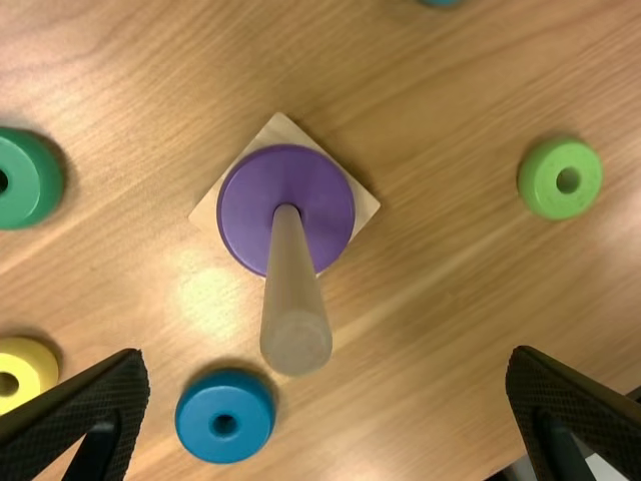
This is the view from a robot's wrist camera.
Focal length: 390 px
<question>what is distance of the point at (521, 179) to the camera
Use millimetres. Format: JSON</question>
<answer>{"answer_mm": 260}</answer>
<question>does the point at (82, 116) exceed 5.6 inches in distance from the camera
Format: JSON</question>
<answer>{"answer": true}</answer>
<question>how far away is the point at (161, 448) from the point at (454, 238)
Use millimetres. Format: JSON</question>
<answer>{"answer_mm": 259}</answer>
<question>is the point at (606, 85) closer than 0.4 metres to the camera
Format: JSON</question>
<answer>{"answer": true}</answer>
